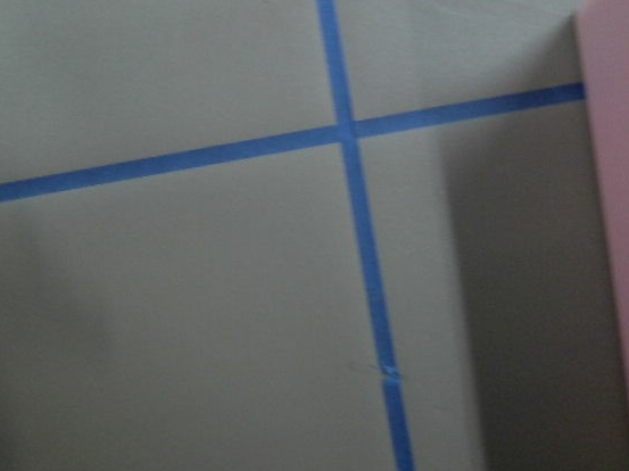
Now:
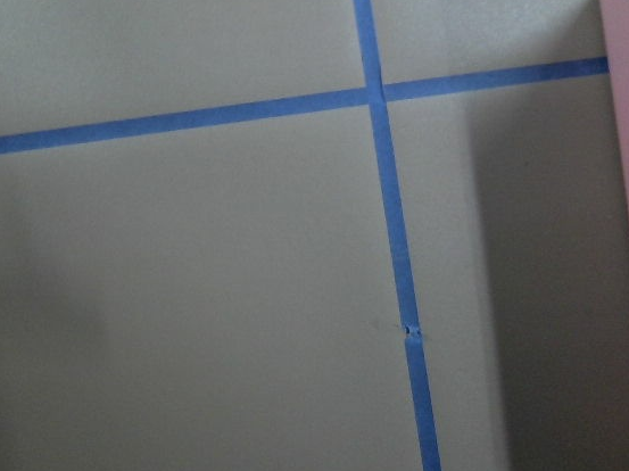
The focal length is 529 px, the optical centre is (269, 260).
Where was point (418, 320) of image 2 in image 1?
[394, 360]
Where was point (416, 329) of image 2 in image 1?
[393, 369]
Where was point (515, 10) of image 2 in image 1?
[488, 38]
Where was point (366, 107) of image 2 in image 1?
[338, 145]
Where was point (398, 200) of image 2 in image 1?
[372, 239]
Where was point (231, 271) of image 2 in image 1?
[205, 315]
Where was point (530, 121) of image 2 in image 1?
[506, 152]
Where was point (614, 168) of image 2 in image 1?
[593, 199]
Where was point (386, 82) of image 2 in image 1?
[357, 118]
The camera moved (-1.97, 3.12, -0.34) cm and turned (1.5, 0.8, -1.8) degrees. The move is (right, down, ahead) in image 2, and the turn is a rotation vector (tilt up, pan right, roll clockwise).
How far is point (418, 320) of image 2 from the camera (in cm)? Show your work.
Match in image 1: (394, 360)
Lens distortion: small
Without the rotation = (394, 360) rotated by (-1.5, -0.8, 1.8) degrees = (383, 378)
Disparity in y = 378 - 320 = 58 px
Pixels from centre = 378 - 260 = 118 px
Depth = (focal length · move down - pixels from centre · move ahead) / disparity = (529 · 3.12 - 118 · (-0.34)) / 58 = (1650.48 - (-40.12)) / 58 = 1690.6 / 58 = 29.1 cm
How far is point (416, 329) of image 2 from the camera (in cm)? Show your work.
Match in image 1: (393, 369)
Lens distortion: small
Without the rotation = (393, 369) rotated by (-1.5, -0.8, 1.8) degrees = (382, 387)
Disparity in y = 387 - 329 = 58 px
Pixels from centre = 387 - 260 = 127 px
Depth = (focal length · move down - pixels from centre · move ahead) / disparity = (529 · 3.12 - 127 · (-0.34)) / 58 = (1650.48 - (-43.18)) / 58 = 1693.66 / 58 = 29.2 cm
